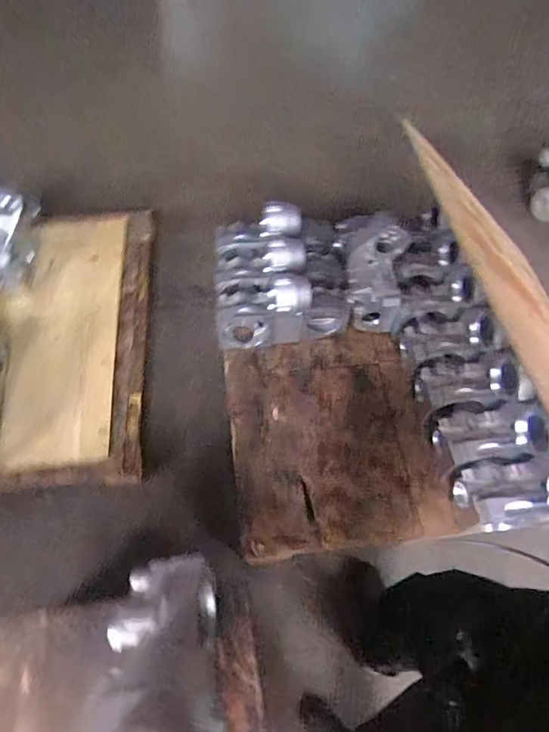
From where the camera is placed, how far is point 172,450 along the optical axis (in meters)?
1.417

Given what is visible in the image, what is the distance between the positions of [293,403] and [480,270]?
0.648 metres

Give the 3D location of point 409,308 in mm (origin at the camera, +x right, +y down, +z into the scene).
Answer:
(402, -172, 1299)

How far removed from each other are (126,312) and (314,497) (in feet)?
2.762

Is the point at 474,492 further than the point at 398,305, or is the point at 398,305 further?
the point at 398,305

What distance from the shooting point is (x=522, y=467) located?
43.41 inches

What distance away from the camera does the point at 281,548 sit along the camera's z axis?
3.908 ft

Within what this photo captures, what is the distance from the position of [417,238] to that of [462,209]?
0.228 meters

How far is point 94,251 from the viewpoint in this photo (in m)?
1.641

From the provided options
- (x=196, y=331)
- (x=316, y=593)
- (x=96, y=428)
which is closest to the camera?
(x=316, y=593)

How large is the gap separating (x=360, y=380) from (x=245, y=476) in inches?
18.30

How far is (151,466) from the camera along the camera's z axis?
54.10 inches

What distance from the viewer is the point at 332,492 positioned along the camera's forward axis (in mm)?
1249

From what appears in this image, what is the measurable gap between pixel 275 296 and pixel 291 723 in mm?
1085

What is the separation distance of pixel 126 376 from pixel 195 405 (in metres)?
0.245

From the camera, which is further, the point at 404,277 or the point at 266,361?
the point at 266,361

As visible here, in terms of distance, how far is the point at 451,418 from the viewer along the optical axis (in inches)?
47.42

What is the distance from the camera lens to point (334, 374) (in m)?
1.403

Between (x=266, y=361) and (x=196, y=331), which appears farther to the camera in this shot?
(x=196, y=331)

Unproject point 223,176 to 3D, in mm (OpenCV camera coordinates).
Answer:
(-166, -615, 1418)

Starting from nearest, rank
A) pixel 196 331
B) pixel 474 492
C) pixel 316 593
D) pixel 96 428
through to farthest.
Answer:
pixel 474 492
pixel 316 593
pixel 96 428
pixel 196 331

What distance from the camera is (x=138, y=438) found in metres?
1.381

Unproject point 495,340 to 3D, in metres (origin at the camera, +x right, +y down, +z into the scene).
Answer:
(0.584, -0.067, 1.152)
